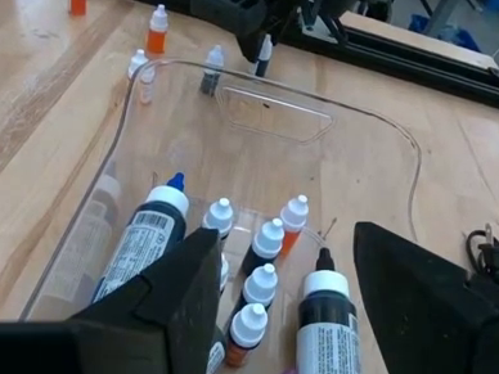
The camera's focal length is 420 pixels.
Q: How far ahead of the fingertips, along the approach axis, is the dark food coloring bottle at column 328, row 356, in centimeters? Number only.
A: 6.3
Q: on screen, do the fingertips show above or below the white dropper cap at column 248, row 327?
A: above
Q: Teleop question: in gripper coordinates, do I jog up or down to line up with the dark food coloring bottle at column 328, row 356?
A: down
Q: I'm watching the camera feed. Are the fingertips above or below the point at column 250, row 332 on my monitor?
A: above
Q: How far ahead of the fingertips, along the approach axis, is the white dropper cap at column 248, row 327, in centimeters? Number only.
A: 7.4
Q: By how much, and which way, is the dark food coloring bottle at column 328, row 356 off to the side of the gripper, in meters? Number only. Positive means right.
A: 0.029
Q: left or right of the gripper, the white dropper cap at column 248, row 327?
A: left
